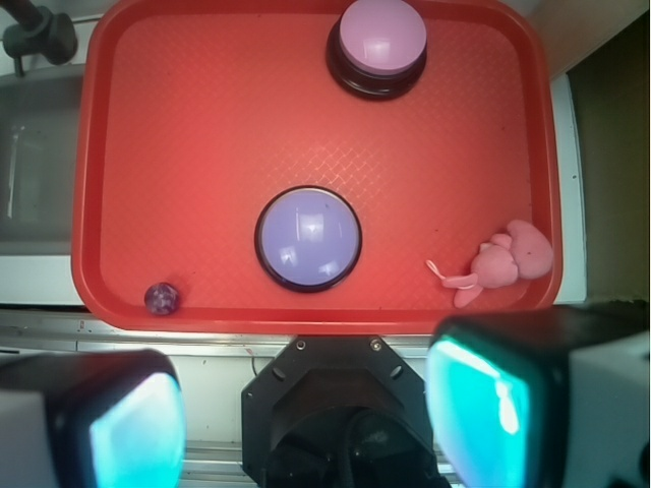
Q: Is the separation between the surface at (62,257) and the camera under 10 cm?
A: nope
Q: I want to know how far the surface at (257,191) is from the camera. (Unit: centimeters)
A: around 28.6 cm
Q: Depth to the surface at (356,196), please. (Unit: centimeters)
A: around 28.7 cm
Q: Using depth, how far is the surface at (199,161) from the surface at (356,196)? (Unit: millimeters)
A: around 138 mm
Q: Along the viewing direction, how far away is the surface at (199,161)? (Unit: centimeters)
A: around 28.7 cm
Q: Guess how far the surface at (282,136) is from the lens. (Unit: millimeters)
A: around 290 mm
